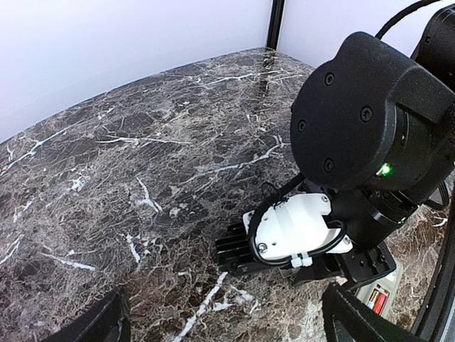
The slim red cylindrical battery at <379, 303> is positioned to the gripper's right.
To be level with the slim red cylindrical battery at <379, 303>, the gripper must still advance 2.7 inches.
